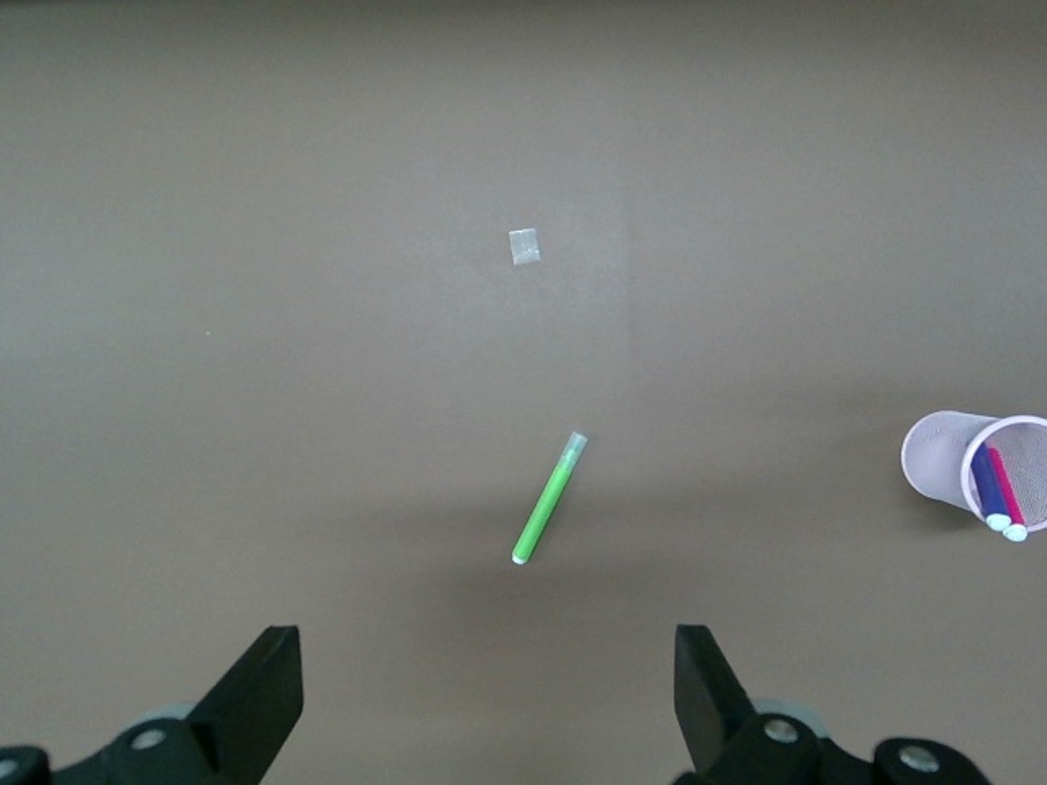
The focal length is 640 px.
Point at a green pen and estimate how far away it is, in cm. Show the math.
Pixel: (558, 481)
Endpoints: (516, 563), (580, 436)
Size in pixels = √((580 − 516)² + (563 − 436)²) = 142 px
True size ≈ 13.0 cm
Distance = focal length × true size / size in pixels = 640 × 13.0 / 142 = 58.6 cm
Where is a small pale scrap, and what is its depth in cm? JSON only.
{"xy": [521, 241], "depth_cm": 56.8}
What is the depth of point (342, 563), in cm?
59.6
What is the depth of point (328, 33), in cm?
55.9
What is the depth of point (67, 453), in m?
0.597
